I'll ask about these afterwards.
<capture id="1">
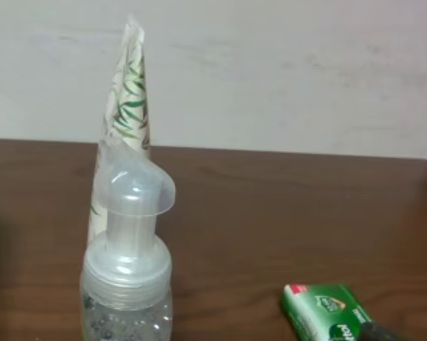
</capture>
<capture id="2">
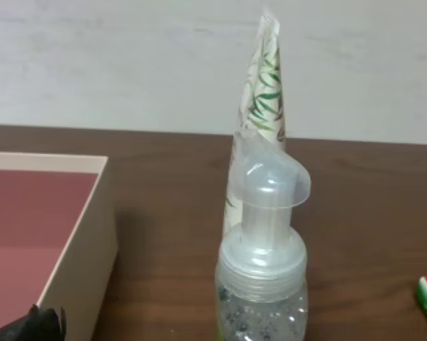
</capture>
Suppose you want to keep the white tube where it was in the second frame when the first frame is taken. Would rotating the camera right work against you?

yes

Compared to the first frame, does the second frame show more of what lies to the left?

yes

